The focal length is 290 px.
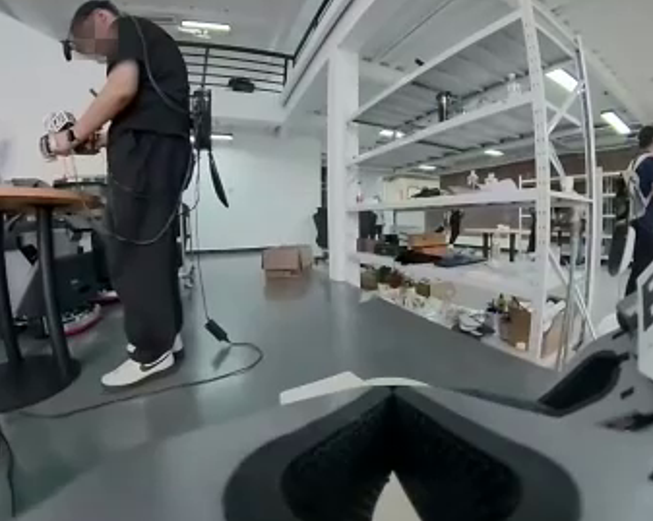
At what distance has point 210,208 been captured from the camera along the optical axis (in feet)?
17.764

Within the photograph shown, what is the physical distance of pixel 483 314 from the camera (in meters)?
1.735

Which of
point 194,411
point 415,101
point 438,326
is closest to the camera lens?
point 194,411

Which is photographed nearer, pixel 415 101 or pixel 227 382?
pixel 227 382

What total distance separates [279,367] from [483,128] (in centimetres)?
164.0

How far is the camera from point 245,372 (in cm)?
121.8

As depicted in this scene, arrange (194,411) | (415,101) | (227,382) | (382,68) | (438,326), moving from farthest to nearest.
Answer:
(382,68) → (415,101) → (438,326) → (227,382) → (194,411)

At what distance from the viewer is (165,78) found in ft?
3.283

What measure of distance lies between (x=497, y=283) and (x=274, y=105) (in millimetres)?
4712

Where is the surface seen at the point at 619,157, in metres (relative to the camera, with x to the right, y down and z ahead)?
(5.701, -2.016, 3.800)

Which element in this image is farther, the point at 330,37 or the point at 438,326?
the point at 330,37

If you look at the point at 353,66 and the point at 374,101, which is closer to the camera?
the point at 374,101

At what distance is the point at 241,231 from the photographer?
18.583 ft

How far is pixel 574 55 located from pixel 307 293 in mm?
2546

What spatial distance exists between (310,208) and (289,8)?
4243mm

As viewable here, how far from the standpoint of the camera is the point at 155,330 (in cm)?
113.7

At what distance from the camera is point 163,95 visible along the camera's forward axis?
1.000 metres

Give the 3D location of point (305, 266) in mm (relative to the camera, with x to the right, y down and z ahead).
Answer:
(-246, 68, 3383)

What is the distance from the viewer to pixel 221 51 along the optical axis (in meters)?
4.503

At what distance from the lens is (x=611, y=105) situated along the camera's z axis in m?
2.956

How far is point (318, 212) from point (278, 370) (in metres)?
4.636

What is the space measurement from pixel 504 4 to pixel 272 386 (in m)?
3.365

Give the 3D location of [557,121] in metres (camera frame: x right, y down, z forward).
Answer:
(1.001, -0.623, 0.957)
